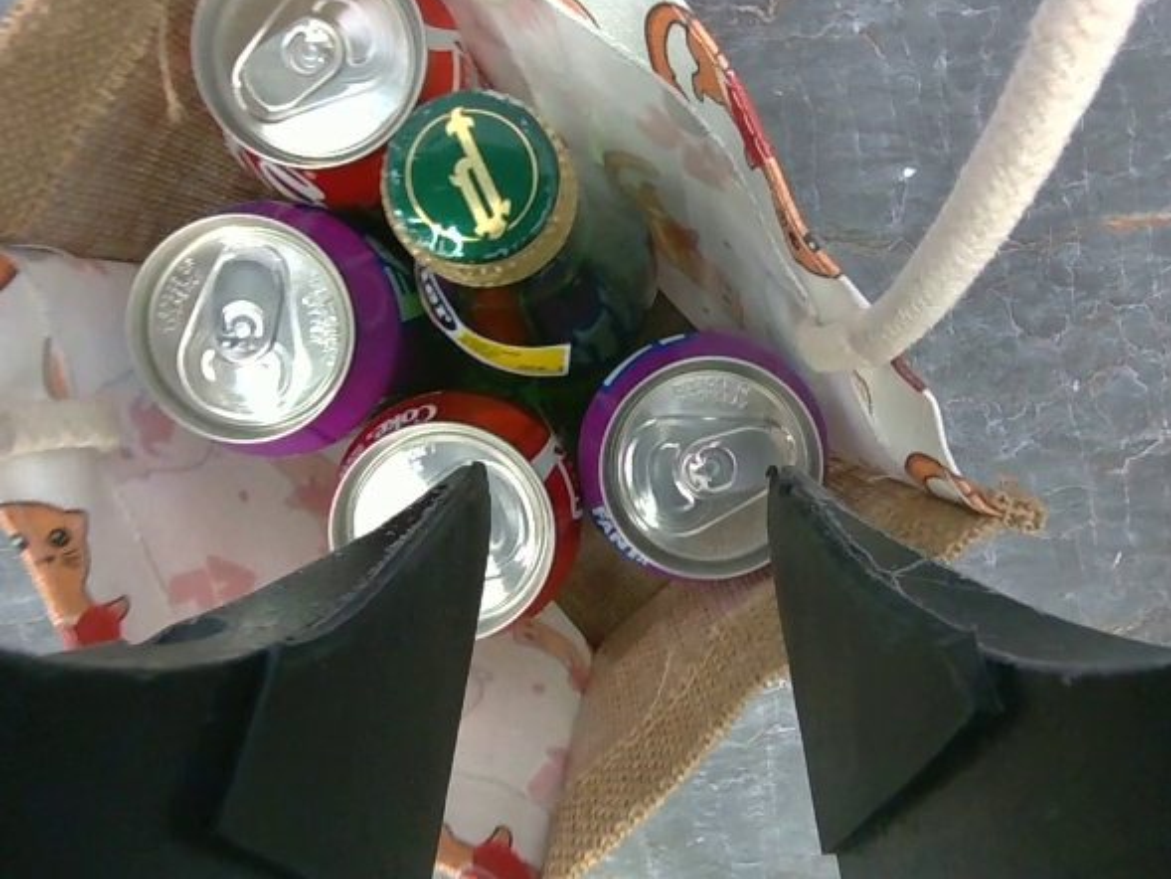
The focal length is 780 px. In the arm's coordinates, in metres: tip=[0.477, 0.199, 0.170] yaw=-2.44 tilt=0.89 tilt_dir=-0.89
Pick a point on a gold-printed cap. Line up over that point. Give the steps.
Gold-printed cap: pixel (476, 181)
Going straight down, the gripper lands at: (624, 475)
Error right in the picture ≈ -0.021 m
Error up in the picture ≈ 0.048 m
Picture right, in the arm's axes = (cos(yaw), sin(yaw)) = (cos(-2.44), sin(-2.44)) = (-0.764, -0.645)
Picture up, in the arm's axes = (-sin(yaw), cos(yaw)) = (0.645, -0.764)
Move = error right × picture right + error up × picture up = -0.021 × (-0.764, -0.645) + 0.048 × (0.645, -0.764) = (0.047, -0.023) m
Goal = tip + move = (0.477, 0.199) + (0.047, -0.023) = (0.524, 0.176) m
Length of the move = √(0.047² + (-0.023)²) = 0.052 m
Lined up already (within 0.02 m)? 0.052 ≥ 0.02, so no
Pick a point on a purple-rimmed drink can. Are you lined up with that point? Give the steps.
Purple-rimmed drink can: pixel (694, 460)
Going straight down, the gripper lands at: (624, 475)
Error right in the picture ≈ 0.017 m
Error up in the picture ≈ 0.004 m
Picture right, in the arm's axes = (cos(yaw), sin(yaw)) = (cos(-2.44), sin(-2.44)) = (-0.764, -0.645)
Picture up, in the arm's axes = (-sin(yaw), cos(yaw)) = (0.645, -0.764)
Move = error right × picture right + error up × picture up = 0.017 × (-0.764, -0.645) + 0.004 × (0.645, -0.764) = (-0.010, -0.014) m
Goal = tip + move = (0.477, 0.199) + (-0.010, -0.014) = (0.467, 0.185) m
Length of the move = √((-0.010)² + (-0.014)²) = 0.017 m
Lined up (within 0.02 m)? 0.017 < 0.02, so yes
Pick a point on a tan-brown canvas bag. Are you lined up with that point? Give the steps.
Tan-brown canvas bag: pixel (655, 762)
Going straight down, the gripper lands at: (624, 475)
Error right in the picture ≈ 0.006 m
Error up in the picture ≈ -0.059 m
Picture right, in the arm's axes = (cos(yaw), sin(yaw)) = (cos(-2.44), sin(-2.44)) = (-0.764, -0.645)
Picture up, in the arm's axes = (-sin(yaw), cos(yaw)) = (0.645, -0.764)
Move = error right × picture right + error up × picture up = 0.006 × (-0.764, -0.645) + (-0.059) × (0.645, -0.764) = (-0.043, 0.041) m
Goal = tip + move = (0.477, 0.199) + (-0.043, 0.041) = (0.434, 0.240) m
Length of the move = √((-0.043)² + 0.041²) = 0.059 m
Lined up (within 0.02 m)? 0.059 ≥ 0.02, so no
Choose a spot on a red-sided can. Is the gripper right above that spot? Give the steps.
Red-sided can: pixel (521, 526)
Going straight down, the gripper lands at: (624, 475)
Error right in the picture ≈ -0.024 m
Error up in the picture ≈ -0.011 m
Picture right, in the arm's axes = (cos(yaw), sin(yaw)) = (cos(-2.44), sin(-2.44)) = (-0.764, -0.645)
Picture up, in the arm's axes = (-sin(yaw), cos(yaw)) = (0.645, -0.764)
Move = error right × picture right + error up × picture up = -0.024 × (-0.764, -0.645) + (-0.011) × (0.645, -0.764) = (0.011, 0.024) m
Goal = tip + move = (0.477, 0.199) + (0.011, 0.024) = (0.488, 0.223) m
Length of the move = √(0.011² + 0.024²) = 0.026 m
Lined up (within 0.02 m)? 0.026 ≥ 0.02, so no
